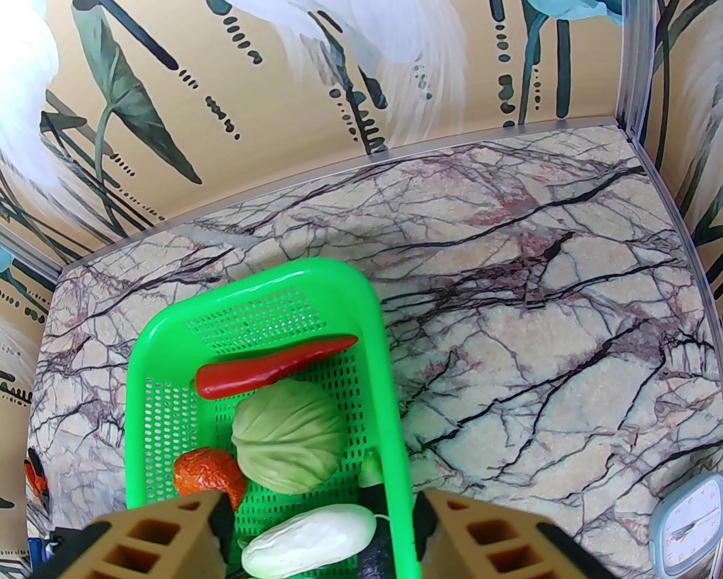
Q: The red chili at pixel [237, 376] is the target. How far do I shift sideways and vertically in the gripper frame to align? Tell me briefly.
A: Move 91 mm to the left and 161 mm down.
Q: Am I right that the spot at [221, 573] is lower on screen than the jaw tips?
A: Yes.
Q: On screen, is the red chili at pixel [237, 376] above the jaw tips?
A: Yes.
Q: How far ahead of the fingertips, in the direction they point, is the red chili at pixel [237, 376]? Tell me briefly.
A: Approximately 234 mm.
